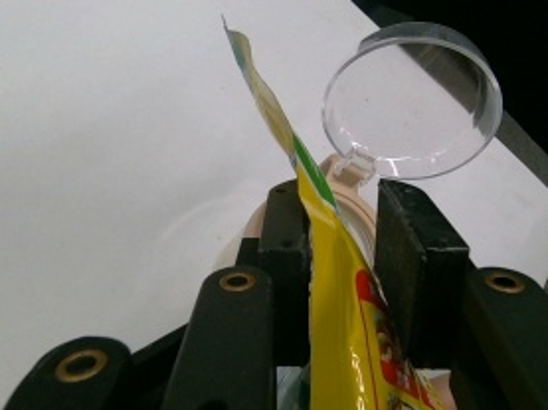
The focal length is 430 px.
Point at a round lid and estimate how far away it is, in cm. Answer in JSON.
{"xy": [398, 145], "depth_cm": 21.9}
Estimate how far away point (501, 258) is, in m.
0.387
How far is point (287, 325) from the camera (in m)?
0.082
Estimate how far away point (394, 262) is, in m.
0.092
